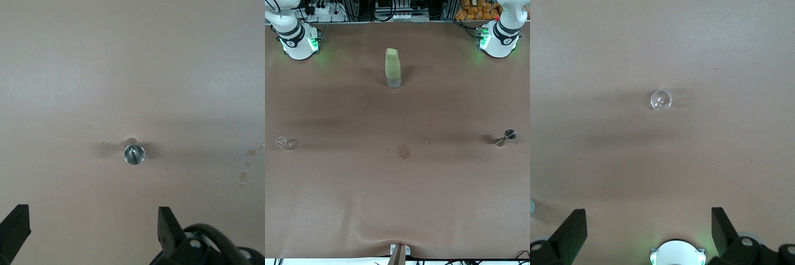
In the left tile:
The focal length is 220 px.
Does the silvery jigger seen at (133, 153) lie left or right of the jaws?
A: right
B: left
A
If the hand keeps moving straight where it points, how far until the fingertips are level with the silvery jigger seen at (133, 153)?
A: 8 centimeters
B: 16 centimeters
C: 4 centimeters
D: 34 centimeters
D
